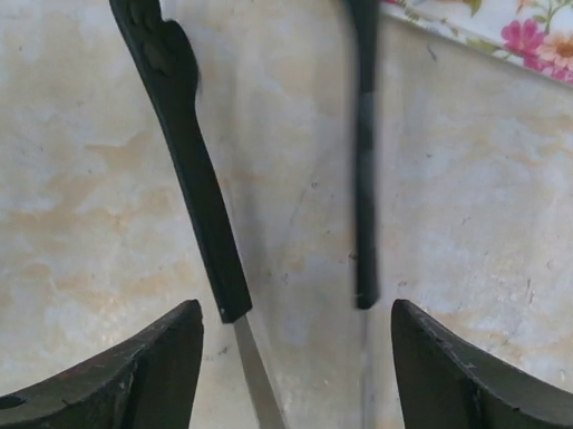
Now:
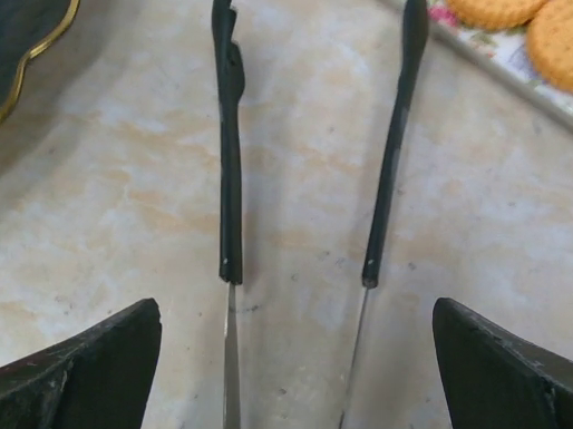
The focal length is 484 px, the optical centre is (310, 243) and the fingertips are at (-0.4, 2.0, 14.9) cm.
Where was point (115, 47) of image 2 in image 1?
out of view
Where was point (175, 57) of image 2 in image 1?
[20, 113]
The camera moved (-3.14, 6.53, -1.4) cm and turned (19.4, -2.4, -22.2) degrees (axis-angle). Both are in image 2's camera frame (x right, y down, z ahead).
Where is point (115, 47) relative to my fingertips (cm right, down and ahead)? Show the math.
Match in image 1: out of view, so can't triangulate
Depth ≈ 23.8 cm
Right of the camera ≈ -9.7 cm
Down from the camera ≈ -9.8 cm
From the fingertips = (right, down, depth) - fingertips = (-9.7, -9.8, 23.8) - (-0.4, 2.0, 14.9) = (-9.3, -11.8, 8.9) cm
Would the fingertips close on that exact spot? no
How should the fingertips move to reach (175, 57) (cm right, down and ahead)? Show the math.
Match in image 1: (20, 113)
Lens distortion: small
With the camera's turn undone = (20, 113) rotated by (-19.4, 2.4, 22.2) degrees = (98, 190)
Shift in y = 190 - 57 = 133 px
Pixels from centre = 190 - 243 = -53 px
Depth = (focal length · move down - pixels from centre · move ahead) / shift = (484 · 6.53 - (-53) · (-1.4)) / 133 = (3160.52 - 74.2) / 133 = 3086.32 / 133 = 23.2 cm
Right of the camera = (x - centre x) · depth / focal length = (175 - 310) · 23.2 / 484 = -6.5 cm
Down from the camera = (y - centre y) · depth / focal length = (57 - 243) · 23.2 / 484 = -8.9 cm
From the fingertips = (right, down, depth) - fingertips = (-6.5, -8.9, 23.2) - (-0.4, 2.0, 14.9) = (-6.1, -10.9, 8.3) cm
Would the fingertips close on that exact spot? no
